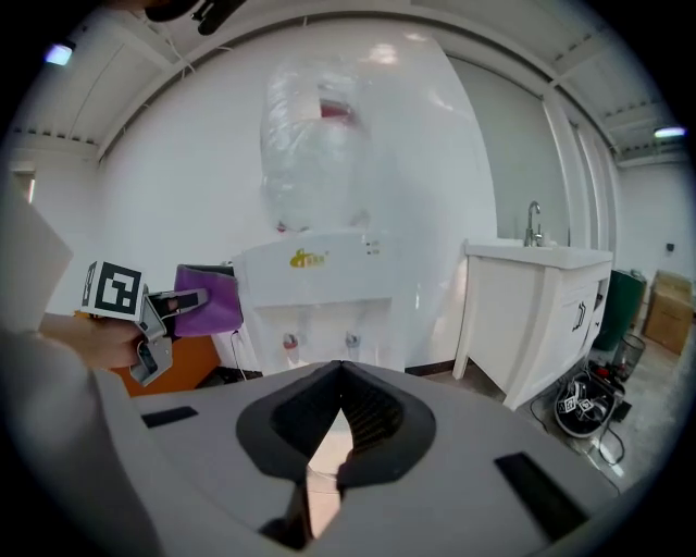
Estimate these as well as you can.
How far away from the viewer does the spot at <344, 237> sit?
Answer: 23.2 centimetres or so.
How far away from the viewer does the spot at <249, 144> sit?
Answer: 63.3 centimetres or so.
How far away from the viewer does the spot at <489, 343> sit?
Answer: 57.6 centimetres or so.
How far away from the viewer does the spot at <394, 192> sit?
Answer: 65.9 centimetres or so.
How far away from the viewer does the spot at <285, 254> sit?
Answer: 23.9 centimetres or so.
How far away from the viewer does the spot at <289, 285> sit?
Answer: 24.8 centimetres or so.
